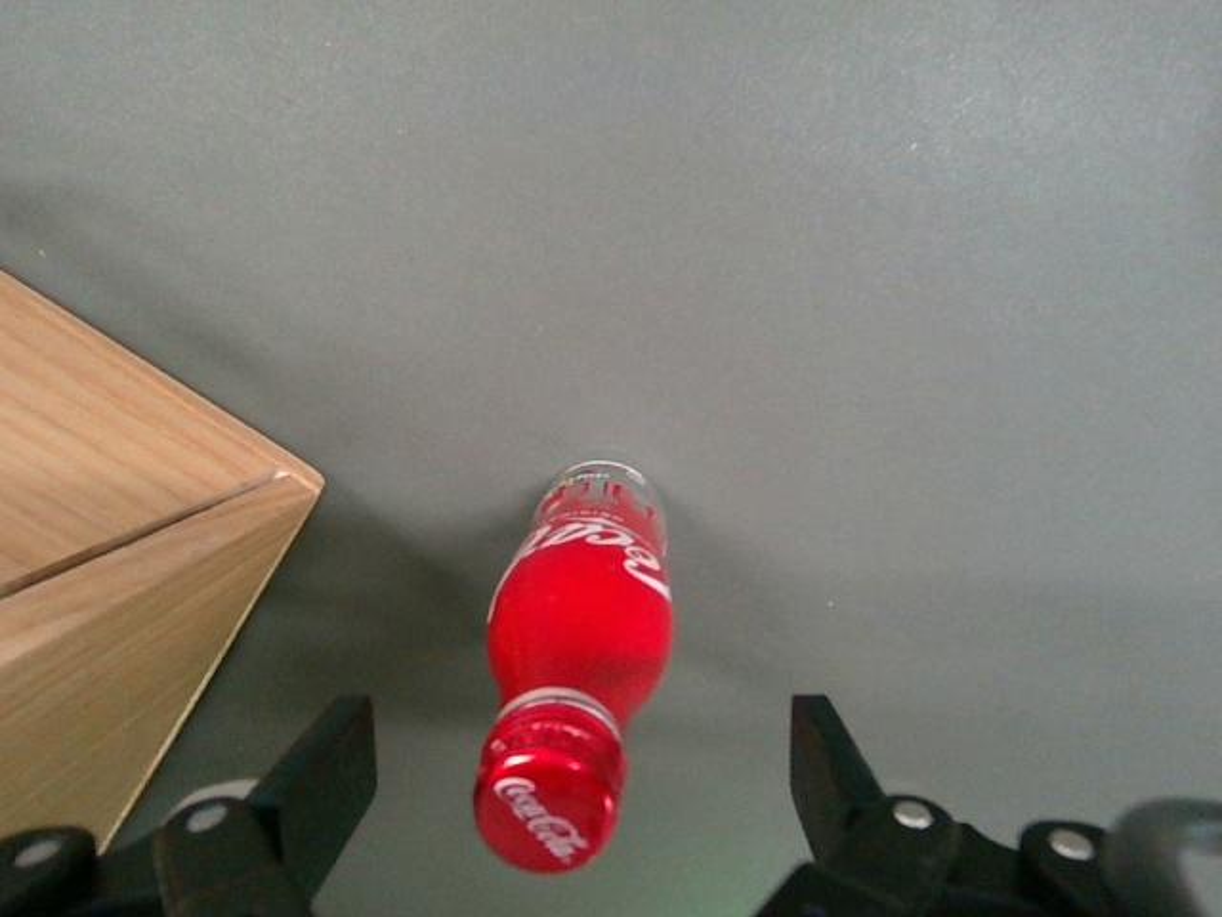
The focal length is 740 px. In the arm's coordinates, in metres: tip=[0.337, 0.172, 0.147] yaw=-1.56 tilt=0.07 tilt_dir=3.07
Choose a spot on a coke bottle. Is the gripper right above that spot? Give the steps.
Coke bottle: pixel (575, 631)
Spot straight below the gripper: (573, 712)
Gap right in the image ~ -0.002 m
Gap up in the image ~ 0.004 m
Image right, in the arm's axes = (cos(yaw), sin(yaw)) = (cos(-1.56), sin(-1.56)) = (0.011, -1.000)
Image up, in the arm's axes = (-sin(yaw), cos(yaw)) = (1.000, 0.011)
Move = gap right * image right + gap up * image up = -0.002 * (0.011, -1.000) + 0.004 * (1.000, 0.011) = (0.004, 0.002) m
Goal = tip + move = (0.337, 0.172) + (0.004, 0.002) = (0.341, 0.174) m
Length of the move = sqrt(0.004**2 + 0.002**2) = 0.004 m
Lined up (within 0.02 m)? 0.004 < 0.02, so yes
